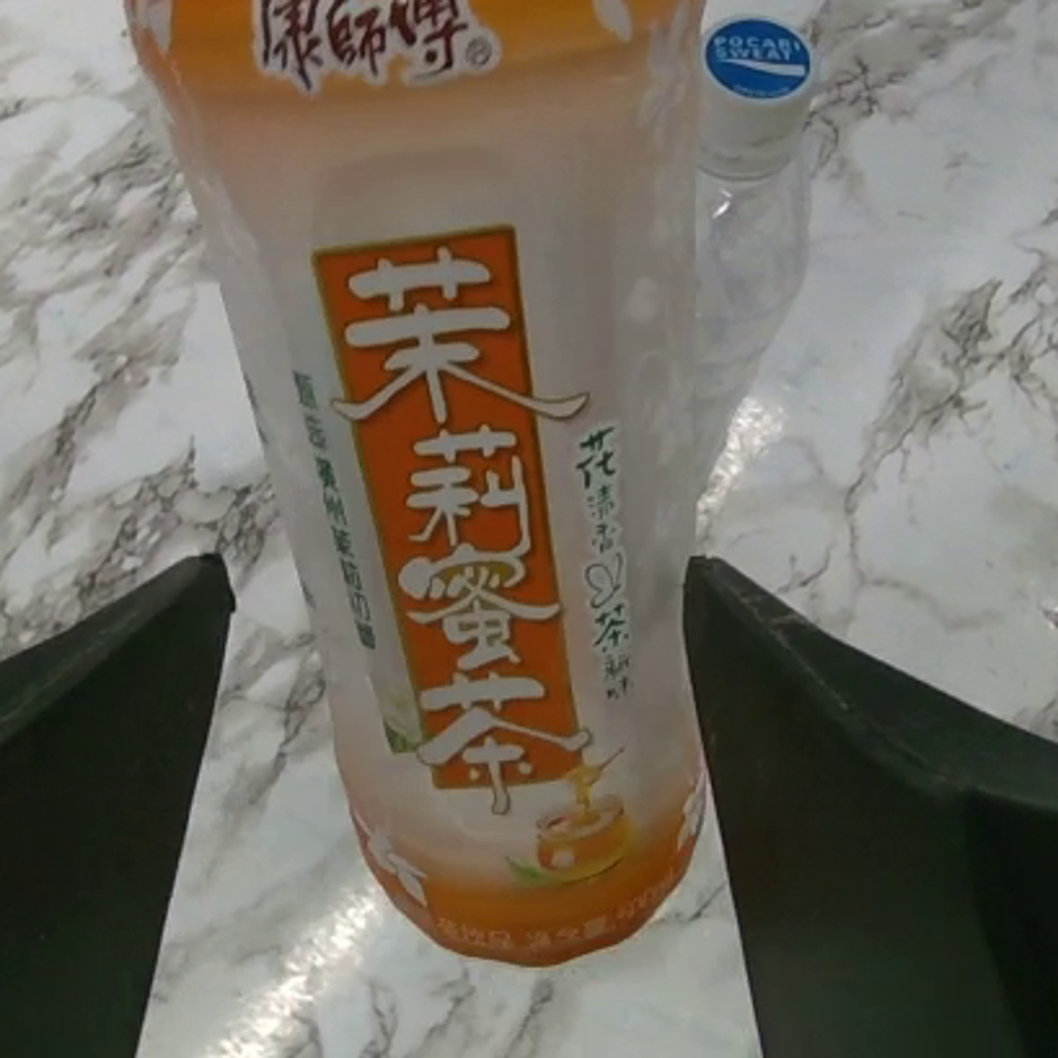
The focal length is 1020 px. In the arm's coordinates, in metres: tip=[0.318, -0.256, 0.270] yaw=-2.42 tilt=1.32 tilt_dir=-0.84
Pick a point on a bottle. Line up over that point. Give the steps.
Bottle: at (417, 34)
Spot straight below the gripper: (452, 582)
Error right in the picture ≈ 0.002 m
Error up in the picture ≈ 0.024 m
Picture right, in the arm's axes = (cos(yaw), sin(yaw)) = (cos(-2.42), sin(-2.42)) = (-0.751, -0.661)
Picture up, in the arm's axes = (-sin(yaw), cos(yaw)) = (0.661, -0.751)
Move = error right × picture right + error up × picture up = 0.002 × (-0.751, -0.661) + 0.024 × (0.661, -0.751) = (0.014, -0.019) m
New position = tip + move = (0.318, -0.256) + (0.014, -0.019) = (0.332, -0.275) m
Distance to move = √(0.014² + (-0.019)²) = 0.024 m
Lined up before the move (within 0.02 m)? 0.024 ≥ 0.02, so no
